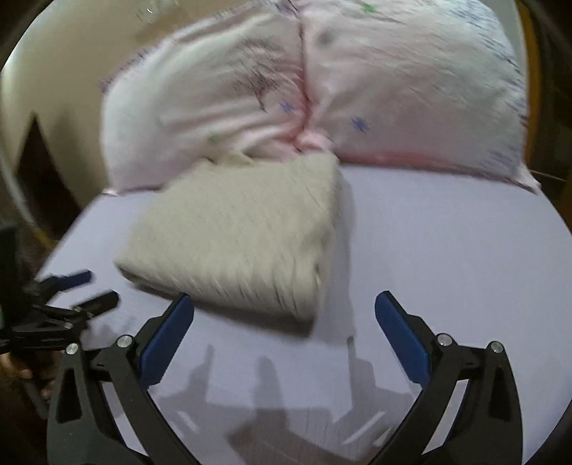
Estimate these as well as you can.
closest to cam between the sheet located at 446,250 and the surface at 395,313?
surface at 395,313
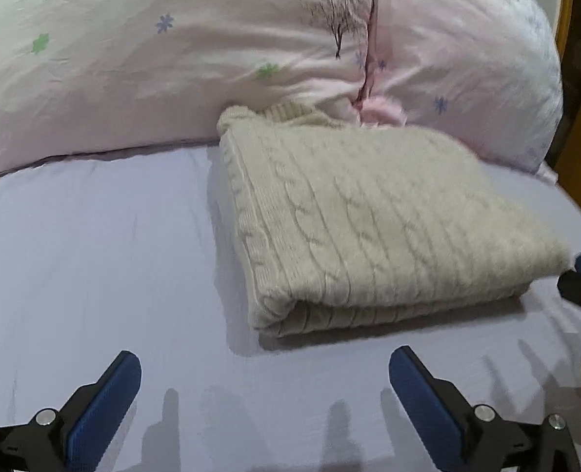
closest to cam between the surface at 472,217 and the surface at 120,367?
surface at 120,367
